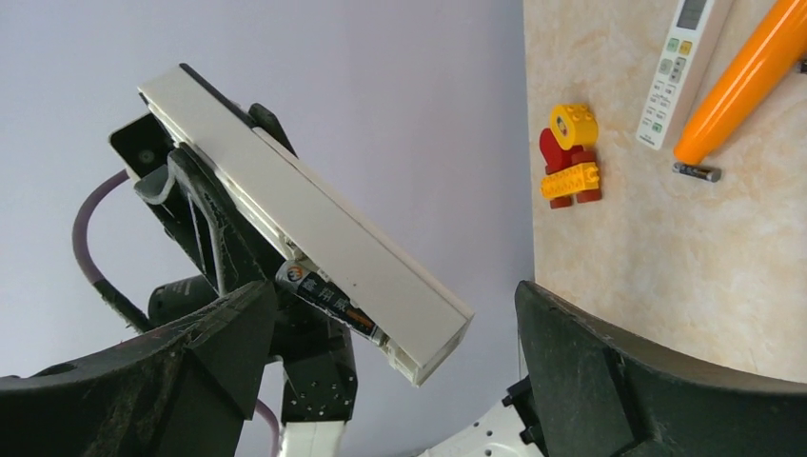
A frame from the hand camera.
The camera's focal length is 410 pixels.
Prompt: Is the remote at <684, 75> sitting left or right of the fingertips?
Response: Right, I think.

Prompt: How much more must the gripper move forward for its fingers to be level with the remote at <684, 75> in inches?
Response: 9.7 in ahead.

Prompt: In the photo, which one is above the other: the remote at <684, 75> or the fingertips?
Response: In the photo, the remote at <684, 75> is above the fingertips.

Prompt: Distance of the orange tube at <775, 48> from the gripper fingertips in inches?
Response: It measures 12.2 in.

